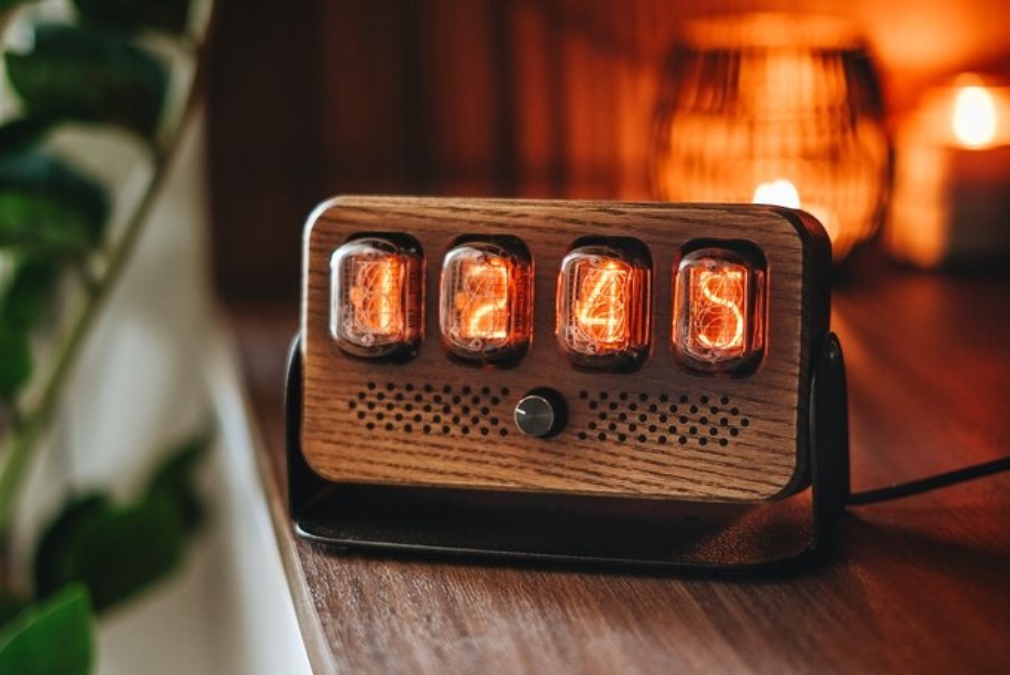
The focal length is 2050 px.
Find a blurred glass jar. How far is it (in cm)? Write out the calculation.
Position in the image: (774, 121)
Edges: (667, 70), (887, 174)
Span in the image = sqrt((887 - 667)^2 + (174 - 70)^2) = 243 px
Actual span ≈ 13.1 cm
Depth = focal length * actual span / span in the image = 2050 * 13.1 / 243 = 110.5 cm
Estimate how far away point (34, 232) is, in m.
0.967
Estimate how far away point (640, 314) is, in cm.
64.5
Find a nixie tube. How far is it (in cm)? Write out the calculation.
Position in the image: (605, 305)
Edges: (602, 367), (608, 241)
Span in the image = sqrt((608 - 602)^2 + (367 - 241)^2) = 126 px
Actual span ≈ 4.0 cm
Depth = focal length * actual span / span in the image = 2050 * 4.0 / 126 = 65.1 cm
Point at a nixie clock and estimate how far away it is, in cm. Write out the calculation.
Position in the image: (569, 381)
Edges: (293, 367), (841, 394)
Span in the image = sqrt((841 - 293)^2 + (394 - 367)^2) = 549 px
Actual span ≈ 17.6 cm
Depth = focal length * actual span / span in the image = 2050 * 17.6 / 549 = 65.7 cm
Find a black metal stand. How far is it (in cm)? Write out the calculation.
Position in the image: (588, 516)
Edges: (294, 516), (847, 494)
Span in the image = sqrt((847 - 294)^2 + (516 - 494)^2) = 553 px
Actual span ≈ 18.1 cm
Depth = focal length * actual span / span in the image = 2050 * 18.1 / 553 = 67.1 cm
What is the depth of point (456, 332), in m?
0.663
